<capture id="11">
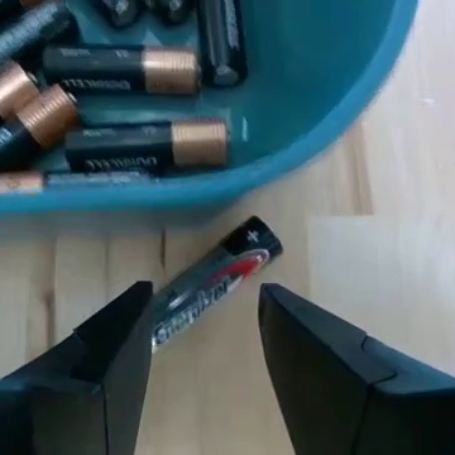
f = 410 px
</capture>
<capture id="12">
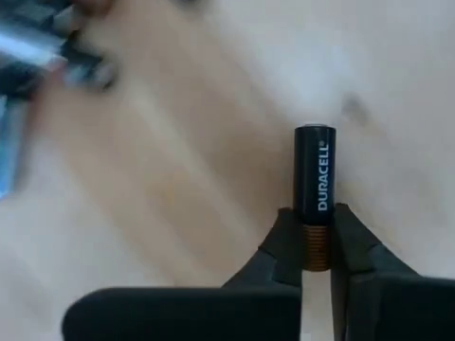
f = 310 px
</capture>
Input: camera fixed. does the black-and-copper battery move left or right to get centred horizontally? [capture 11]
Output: Right.
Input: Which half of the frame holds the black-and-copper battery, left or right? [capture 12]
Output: Right.
